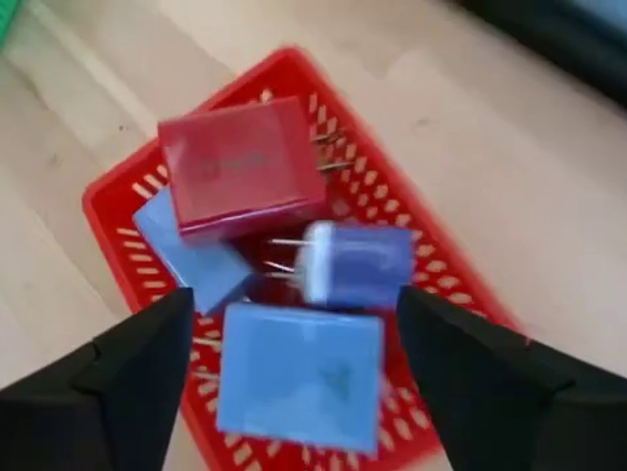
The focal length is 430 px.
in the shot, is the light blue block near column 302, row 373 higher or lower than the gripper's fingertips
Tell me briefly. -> The light blue block near column 302, row 373 is lower in the shot.
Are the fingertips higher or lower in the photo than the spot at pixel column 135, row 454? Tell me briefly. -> The fingertips are higher in the photo.
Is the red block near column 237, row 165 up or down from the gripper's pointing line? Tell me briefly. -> The gripper should go up.
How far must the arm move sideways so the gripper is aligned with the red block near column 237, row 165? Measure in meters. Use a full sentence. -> To be in line with the red block near column 237, row 165, the fingertips should slide 0.020 meters left.
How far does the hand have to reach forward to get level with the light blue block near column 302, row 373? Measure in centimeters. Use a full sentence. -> The along-axis distance from the fingertips to the light blue block near column 302, row 373 works out to 2.4 centimeters.
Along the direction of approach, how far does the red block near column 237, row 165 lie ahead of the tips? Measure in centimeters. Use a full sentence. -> Along the gripper's pointing direction, the red block near column 237, row 165 lies ahead of the fingertips by 5.8 centimeters.
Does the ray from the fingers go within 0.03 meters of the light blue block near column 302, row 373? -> No
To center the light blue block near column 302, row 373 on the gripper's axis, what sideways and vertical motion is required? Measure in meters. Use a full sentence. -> It's 0.003 meters right and 0.040 meters down in the gripper's frame.
